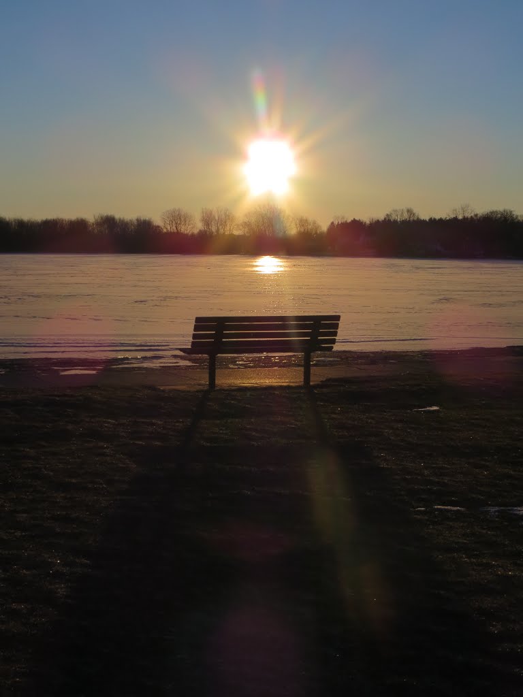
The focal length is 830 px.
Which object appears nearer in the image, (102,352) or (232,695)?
(232,695)

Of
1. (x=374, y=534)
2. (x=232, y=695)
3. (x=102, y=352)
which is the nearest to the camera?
(x=232, y=695)

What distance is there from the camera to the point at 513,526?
4.63 meters

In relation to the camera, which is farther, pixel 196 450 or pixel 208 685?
pixel 196 450

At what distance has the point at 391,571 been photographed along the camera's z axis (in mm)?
4000

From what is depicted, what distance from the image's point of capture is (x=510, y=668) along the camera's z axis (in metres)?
3.09

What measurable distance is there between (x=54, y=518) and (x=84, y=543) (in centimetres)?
47

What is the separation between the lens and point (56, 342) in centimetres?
1728

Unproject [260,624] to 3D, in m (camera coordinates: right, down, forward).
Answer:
(0.00, 1.14, 3.42)

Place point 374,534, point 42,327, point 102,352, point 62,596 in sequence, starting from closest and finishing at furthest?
point 62,596
point 374,534
point 102,352
point 42,327

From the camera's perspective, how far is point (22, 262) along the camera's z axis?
231 ft

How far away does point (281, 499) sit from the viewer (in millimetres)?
5137

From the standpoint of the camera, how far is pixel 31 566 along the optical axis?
3.93 m

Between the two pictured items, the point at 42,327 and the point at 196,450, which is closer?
the point at 196,450

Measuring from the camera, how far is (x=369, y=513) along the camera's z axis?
4863mm

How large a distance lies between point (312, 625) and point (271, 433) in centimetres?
360

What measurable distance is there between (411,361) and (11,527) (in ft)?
30.7

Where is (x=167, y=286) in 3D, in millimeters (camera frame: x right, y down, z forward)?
(-4503, -2964, 39719)

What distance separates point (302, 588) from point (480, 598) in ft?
2.61

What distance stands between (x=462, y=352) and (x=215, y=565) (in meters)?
11.3

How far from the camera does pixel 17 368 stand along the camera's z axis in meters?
12.2

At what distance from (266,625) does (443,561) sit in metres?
1.14

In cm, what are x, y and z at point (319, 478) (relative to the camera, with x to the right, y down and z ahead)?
(39, 88, 562)
